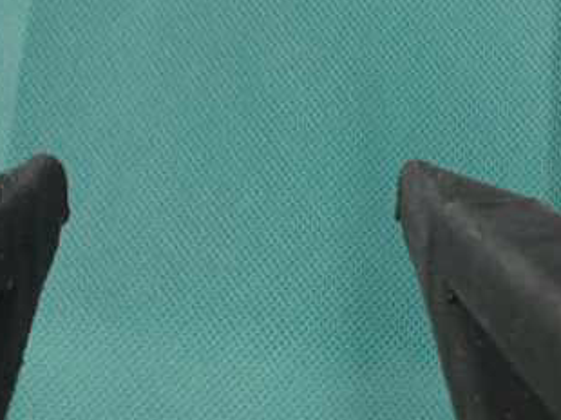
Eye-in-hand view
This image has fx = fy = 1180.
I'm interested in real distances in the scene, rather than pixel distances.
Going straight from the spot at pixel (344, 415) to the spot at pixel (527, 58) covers 8.6 centimetres.
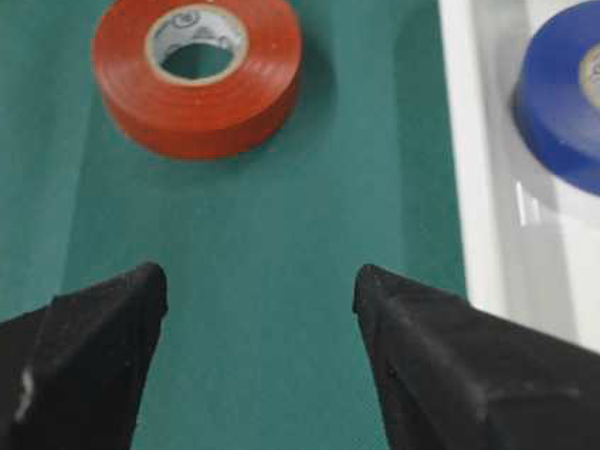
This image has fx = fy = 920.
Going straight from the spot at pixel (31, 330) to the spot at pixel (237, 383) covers 18.0 centimetres.
